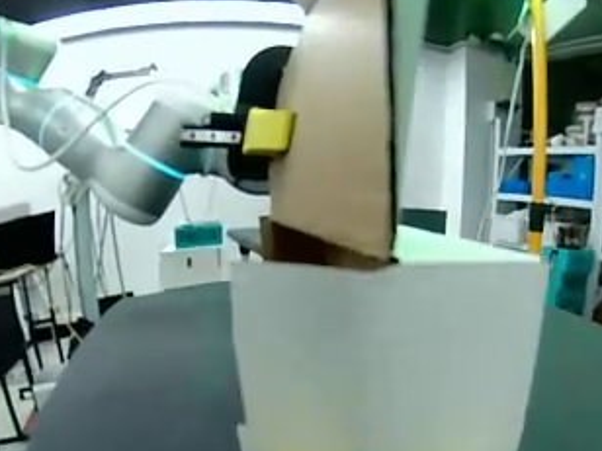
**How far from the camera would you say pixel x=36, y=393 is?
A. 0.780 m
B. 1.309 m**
B

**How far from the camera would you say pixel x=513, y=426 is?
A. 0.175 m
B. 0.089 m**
B

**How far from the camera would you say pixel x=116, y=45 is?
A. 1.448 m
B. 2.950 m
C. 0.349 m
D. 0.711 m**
B

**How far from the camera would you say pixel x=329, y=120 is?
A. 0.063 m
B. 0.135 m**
B

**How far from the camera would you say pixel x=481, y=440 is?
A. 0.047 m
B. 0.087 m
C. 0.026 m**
B

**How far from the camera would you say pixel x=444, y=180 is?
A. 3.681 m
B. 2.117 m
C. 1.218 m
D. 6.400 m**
A

